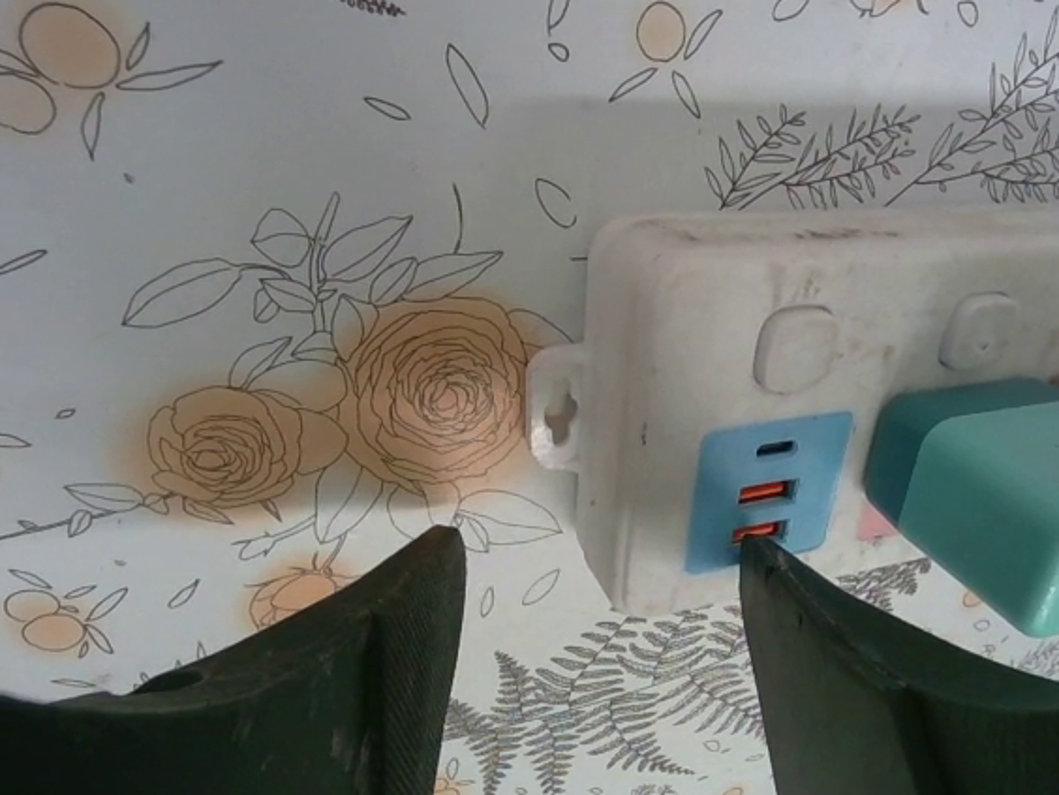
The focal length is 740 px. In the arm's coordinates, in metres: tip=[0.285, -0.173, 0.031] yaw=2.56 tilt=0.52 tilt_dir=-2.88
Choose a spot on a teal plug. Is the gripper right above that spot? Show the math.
Teal plug: at (1037, 497)
Going straight down, the gripper lands at: (599, 545)
Offset right in the picture ~ 0.054 m
Offset up in the picture ~ 0.027 m
Picture right, in the arm's axes = (cos(yaw), sin(yaw)) = (cos(2.56), sin(2.56)) = (-0.836, 0.549)
Picture up, in the arm's axes = (-sin(yaw), cos(yaw)) = (-0.549, -0.836)
Move = offset right * picture right + offset up * picture up = 0.054 * (-0.836, 0.549) + 0.027 * (-0.549, -0.836) = (-0.060, 0.007) m
Target = tip + move = (0.285, -0.173) + (-0.060, 0.007) = (0.225, -0.166) m
Distance to move = sqrt((-0.060)**2 + 0.007**2) = 0.060 m
Lined up (within 0.02 m)? 0.060 >= 0.02, so no
